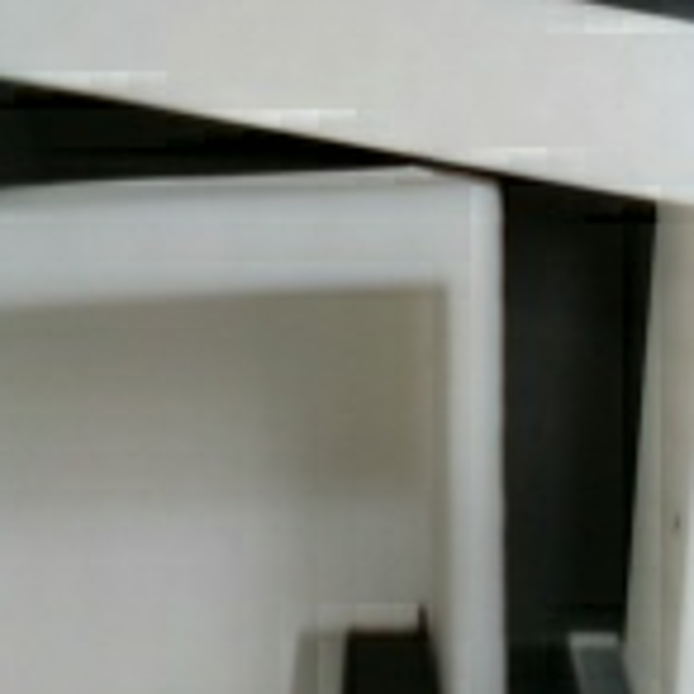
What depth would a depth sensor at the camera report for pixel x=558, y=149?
14.7 centimeters.
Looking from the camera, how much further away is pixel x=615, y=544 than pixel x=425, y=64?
3.7 centimeters.
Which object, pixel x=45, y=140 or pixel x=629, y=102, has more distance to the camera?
Pixel x=45, y=140.
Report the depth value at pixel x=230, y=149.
17.7 centimeters.
